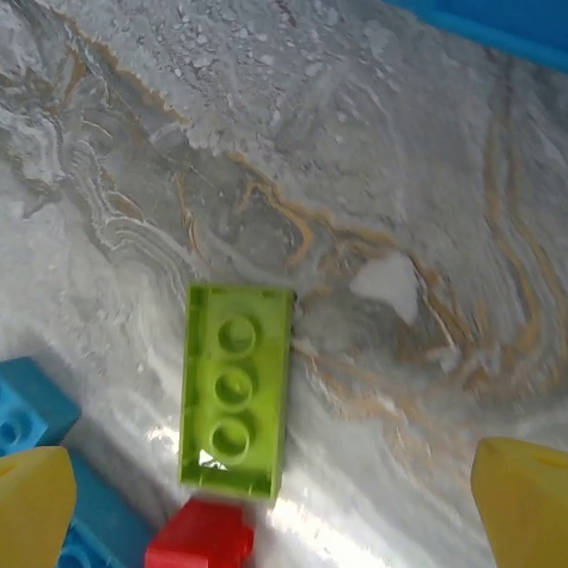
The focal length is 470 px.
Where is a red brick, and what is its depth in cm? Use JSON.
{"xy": [200, 538], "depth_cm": 13.6}
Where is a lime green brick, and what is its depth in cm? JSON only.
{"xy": [233, 389], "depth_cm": 14.7}
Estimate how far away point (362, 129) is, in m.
0.144
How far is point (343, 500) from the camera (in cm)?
14.7
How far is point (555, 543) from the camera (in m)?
0.068
